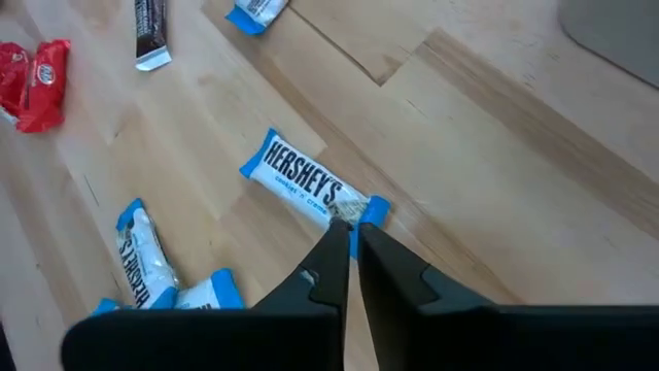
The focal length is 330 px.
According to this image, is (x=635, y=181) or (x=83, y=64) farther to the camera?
(x=83, y=64)

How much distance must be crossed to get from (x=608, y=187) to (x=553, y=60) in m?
0.062

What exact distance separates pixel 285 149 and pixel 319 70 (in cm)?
5.3

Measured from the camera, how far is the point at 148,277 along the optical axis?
209 millimetres

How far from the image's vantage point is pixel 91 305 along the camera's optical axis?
253 millimetres

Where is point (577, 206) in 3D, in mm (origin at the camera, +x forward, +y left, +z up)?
(142, -106, -10)

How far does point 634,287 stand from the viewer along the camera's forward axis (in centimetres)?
13.1

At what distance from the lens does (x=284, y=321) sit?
35mm

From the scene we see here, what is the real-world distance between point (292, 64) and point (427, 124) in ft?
0.307

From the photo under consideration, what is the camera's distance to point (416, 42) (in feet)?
0.591

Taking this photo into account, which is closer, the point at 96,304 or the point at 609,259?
the point at 609,259

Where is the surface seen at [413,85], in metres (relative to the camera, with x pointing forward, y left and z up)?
(0.178, -0.045, 0.053)

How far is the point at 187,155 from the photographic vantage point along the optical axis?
0.768 ft

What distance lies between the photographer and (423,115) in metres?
0.173

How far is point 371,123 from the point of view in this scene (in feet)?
0.604

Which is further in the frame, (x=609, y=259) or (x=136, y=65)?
(x=136, y=65)

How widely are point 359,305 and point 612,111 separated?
0.474ft
